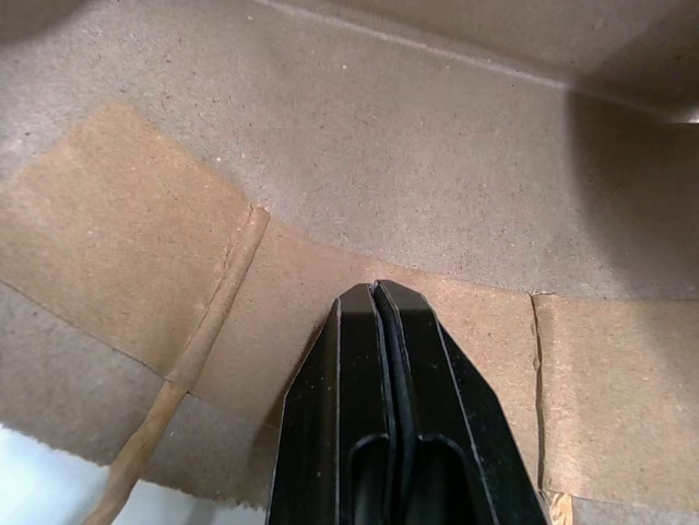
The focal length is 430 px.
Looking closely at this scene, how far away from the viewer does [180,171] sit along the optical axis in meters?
0.103

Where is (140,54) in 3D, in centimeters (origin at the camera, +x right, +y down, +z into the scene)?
(-5.2, -5.3, 11.0)

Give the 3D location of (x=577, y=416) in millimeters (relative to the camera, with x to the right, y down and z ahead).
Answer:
(52, 34, 95)

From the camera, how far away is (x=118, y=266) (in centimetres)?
8.9

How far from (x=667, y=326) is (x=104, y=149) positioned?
0.144 meters

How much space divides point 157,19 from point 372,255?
87mm

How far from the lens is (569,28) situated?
0.118 meters

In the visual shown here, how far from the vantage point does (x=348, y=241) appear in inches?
4.25

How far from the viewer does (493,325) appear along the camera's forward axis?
0.104m

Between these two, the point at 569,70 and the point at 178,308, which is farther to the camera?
the point at 569,70

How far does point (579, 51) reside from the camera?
123 millimetres

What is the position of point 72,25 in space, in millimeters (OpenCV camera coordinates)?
(-68, -60, 108)

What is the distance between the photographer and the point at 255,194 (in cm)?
10.8

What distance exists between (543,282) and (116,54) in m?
0.124

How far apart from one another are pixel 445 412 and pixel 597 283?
0.075 m

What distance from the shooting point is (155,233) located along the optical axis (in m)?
0.095

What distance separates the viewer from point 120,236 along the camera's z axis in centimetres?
9.2

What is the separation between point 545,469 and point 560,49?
4.41 inches

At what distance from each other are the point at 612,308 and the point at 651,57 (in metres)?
0.074
